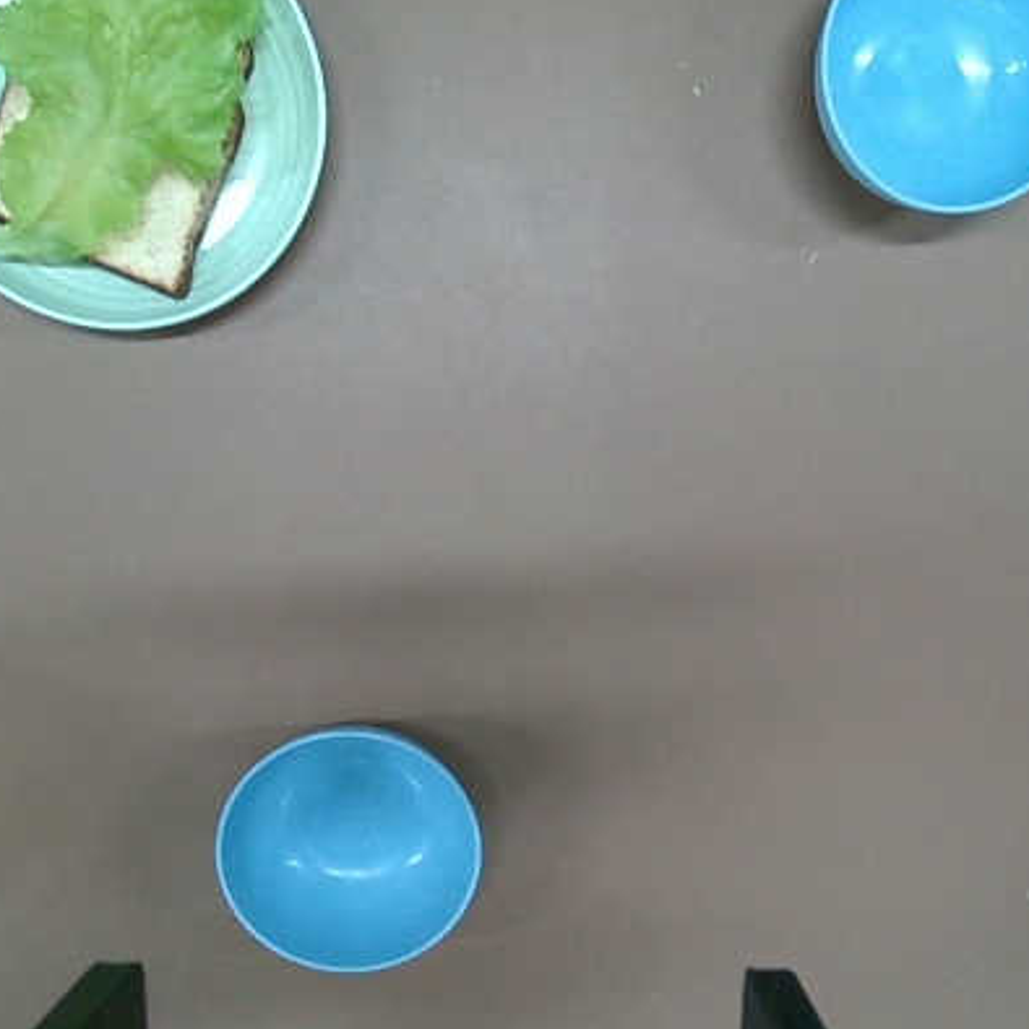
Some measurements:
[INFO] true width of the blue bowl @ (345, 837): 135 millimeters.
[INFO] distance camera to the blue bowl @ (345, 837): 561 millimeters.
